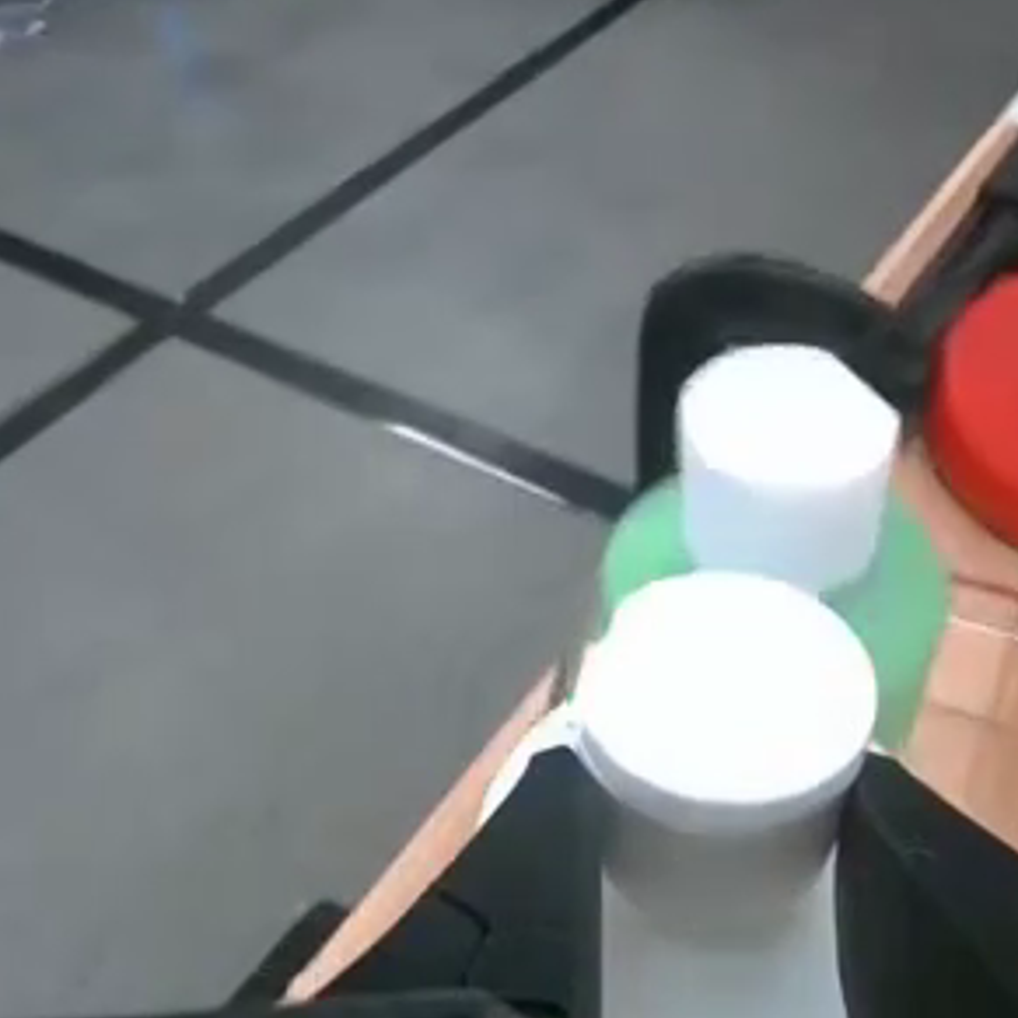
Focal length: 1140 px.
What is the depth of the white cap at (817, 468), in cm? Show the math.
Physical size ≈ 2.7 cm
Edges: (683, 468), (890, 468)
Apparent size = 890 - 683 = 207 px
Distance from the camera = focal length × physical size / apparent size = 1140 × 2.7 / 207 = 14.9 cm
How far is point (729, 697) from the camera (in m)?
0.098
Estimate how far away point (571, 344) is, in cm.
181.1
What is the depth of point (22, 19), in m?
2.689
